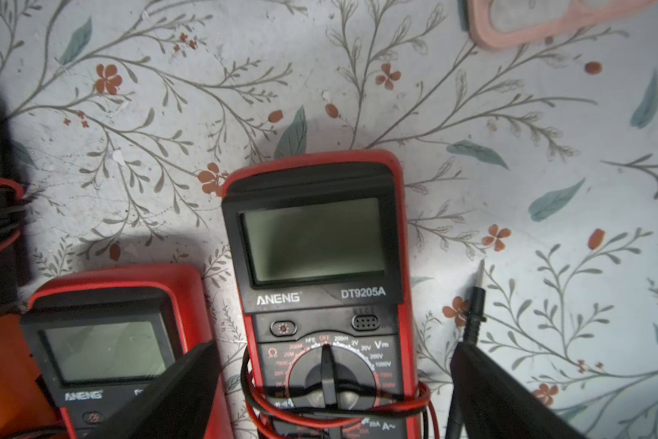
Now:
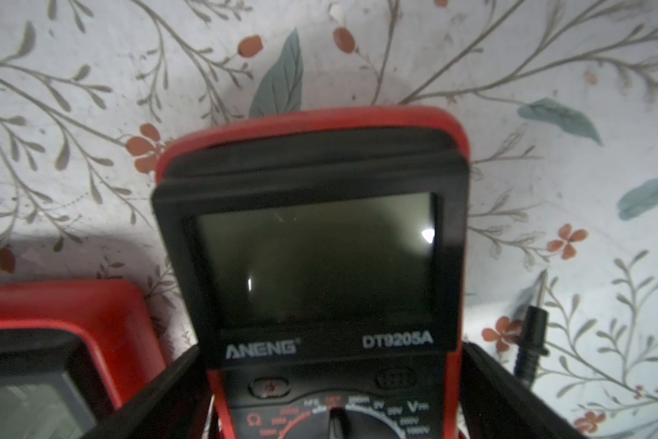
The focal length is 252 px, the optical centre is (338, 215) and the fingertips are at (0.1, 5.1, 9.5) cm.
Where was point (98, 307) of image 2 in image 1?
[177, 277]
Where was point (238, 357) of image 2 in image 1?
[264, 304]
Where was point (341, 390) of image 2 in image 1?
[329, 331]
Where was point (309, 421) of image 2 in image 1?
[309, 354]
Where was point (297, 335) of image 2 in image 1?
[300, 289]
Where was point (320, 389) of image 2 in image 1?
[316, 330]
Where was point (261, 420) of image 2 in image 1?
[277, 353]
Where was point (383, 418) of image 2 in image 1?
[358, 353]
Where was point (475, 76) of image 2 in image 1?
[415, 128]
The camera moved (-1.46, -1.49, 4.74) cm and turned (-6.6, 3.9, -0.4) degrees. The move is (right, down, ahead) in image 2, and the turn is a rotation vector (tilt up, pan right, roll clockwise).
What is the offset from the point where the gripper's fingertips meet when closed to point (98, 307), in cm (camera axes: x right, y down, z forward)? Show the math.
Same point in image 1: (177, 277)
Lens distortion: small
Corrected for the turn = (177, 277) rotated by (6.6, -3.9, 0.4) degrees = (155, 248)
Shift in y = 248 - 307 = -59 px
Pixels from centre = 248 - 215 = 33 px
Depth = (focal length * move down - pixels from centre * move ahead) / shift = (252 * (-1.49) - 33 * 4.74) / (-59) = (-375.48 - 156.42) / (-59) = -531.9 / (-59) = 9.0 cm
Right of the camera ≈ -8.6 cm
Down from the camera ≈ 3.1 cm
From the fingertips = (right, down, depth) - fingertips = (-8.6, 3.1, 9.0) - (0.1, 5.1, 9.5) = (-8.7, -2.0, -0.5) cm
Between the fingers? no
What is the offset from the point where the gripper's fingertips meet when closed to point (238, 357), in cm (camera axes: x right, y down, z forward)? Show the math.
Same point in image 1: (264, 304)
Lens distortion: small
Corrected for the turn = (264, 304) rotated by (6.6, -3.9, 0.4) degrees = (247, 274)
Shift in y = 274 - 357 = -83 px
Pixels from centre = 274 - 215 = 59 px
Depth = (focal length * move down - pixels from centre * move ahead) / shift = (252 * (-1.49) - 59 * 4.74) / (-83) = (-375.48 - 279.66) / (-83) = -655.14 / (-83) = 7.9 cm
Right of the camera ≈ -3.1 cm
Down from the camera ≈ 4.2 cm
From the fingertips = (right, down, depth) - fingertips = (-3.1, 4.2, 7.9) - (0.1, 5.1, 9.5) = (-3.2, -0.9, -1.6) cm
Between the fingers? maybe
